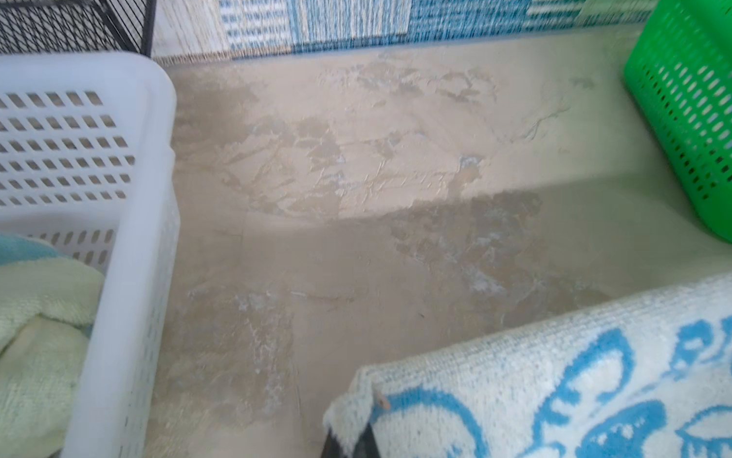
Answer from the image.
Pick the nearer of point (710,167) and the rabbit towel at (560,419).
That's the rabbit towel at (560,419).

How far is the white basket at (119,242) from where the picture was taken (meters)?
That's 0.126 m.

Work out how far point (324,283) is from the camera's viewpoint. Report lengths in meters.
It's about 0.233 m away.

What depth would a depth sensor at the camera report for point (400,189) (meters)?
It's about 0.270 m away.

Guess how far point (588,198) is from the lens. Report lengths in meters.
0.278 m, roughly.

